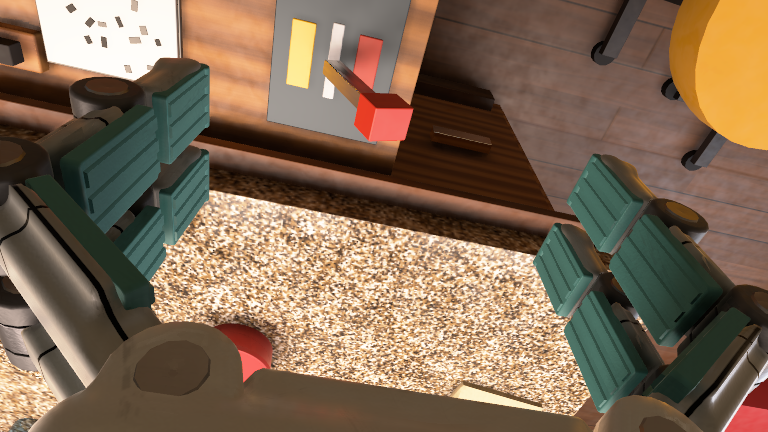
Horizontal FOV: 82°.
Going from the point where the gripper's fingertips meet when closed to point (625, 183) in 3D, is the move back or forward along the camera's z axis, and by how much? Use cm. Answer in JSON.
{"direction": "back", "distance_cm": 2.2}

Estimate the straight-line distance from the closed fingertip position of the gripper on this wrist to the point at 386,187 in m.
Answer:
0.522

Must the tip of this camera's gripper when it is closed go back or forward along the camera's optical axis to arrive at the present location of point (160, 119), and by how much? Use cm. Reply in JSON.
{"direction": "back", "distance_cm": 4.0}

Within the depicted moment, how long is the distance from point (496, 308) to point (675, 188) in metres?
1.360

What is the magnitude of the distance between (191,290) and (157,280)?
55 mm

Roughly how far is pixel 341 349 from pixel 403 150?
1.473ft

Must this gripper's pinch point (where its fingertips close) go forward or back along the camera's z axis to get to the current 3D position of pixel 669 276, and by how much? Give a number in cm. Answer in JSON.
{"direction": "back", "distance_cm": 4.7}

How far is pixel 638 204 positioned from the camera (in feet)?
0.394

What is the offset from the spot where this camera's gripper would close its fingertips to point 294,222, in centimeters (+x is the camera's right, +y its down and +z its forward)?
(-13.3, 2.3, 49.5)

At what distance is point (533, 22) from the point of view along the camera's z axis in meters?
1.370

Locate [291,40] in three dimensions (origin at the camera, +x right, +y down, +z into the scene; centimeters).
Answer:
(-12.4, -23.6, 59.5)

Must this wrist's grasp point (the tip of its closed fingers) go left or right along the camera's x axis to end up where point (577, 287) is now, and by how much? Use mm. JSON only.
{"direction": "right", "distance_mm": 57}

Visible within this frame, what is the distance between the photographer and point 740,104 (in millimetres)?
780

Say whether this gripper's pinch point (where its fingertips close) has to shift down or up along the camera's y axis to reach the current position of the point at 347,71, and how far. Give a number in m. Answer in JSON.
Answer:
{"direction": "up", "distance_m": 0.170}

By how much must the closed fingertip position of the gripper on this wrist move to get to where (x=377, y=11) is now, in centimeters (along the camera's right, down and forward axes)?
(-1.1, -25.2, 42.7)

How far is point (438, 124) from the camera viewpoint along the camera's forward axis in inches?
45.88

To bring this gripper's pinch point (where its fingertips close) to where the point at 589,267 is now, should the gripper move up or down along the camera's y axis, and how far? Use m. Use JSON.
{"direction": "down", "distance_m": 0.029}

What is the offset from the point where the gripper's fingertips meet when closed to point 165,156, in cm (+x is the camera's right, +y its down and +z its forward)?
(-5.9, -0.2, -3.4)

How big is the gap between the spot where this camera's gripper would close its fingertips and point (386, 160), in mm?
562

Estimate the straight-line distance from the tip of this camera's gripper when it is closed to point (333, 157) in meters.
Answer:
0.568
